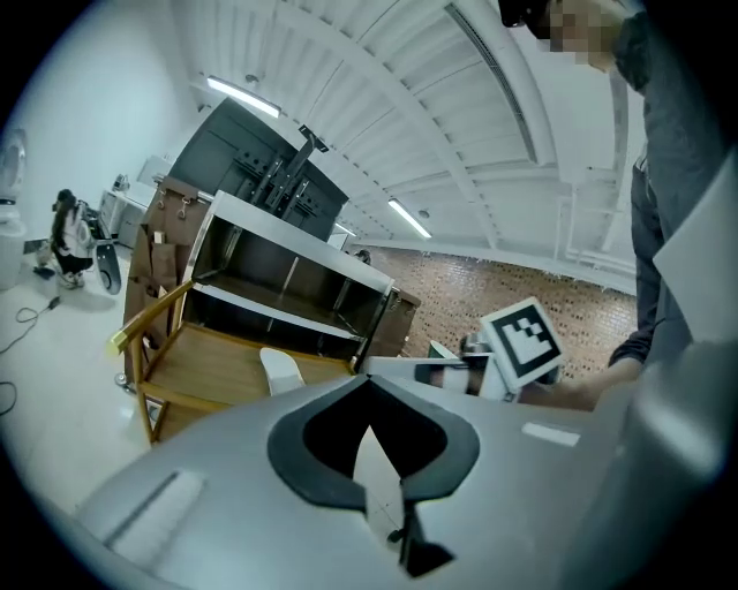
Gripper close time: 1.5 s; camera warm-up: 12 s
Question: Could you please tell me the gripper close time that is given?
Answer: 1.5 s

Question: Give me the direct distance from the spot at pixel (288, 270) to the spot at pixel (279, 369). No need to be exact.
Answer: About 66 cm

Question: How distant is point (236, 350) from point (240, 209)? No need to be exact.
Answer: About 44 cm

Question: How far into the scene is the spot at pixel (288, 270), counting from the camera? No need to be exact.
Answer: About 96 cm

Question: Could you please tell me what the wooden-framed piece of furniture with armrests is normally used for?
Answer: Sitting on

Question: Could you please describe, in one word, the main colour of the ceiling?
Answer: White

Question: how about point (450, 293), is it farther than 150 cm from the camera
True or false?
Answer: True

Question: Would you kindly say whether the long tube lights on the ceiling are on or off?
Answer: The ceiling lights are on.

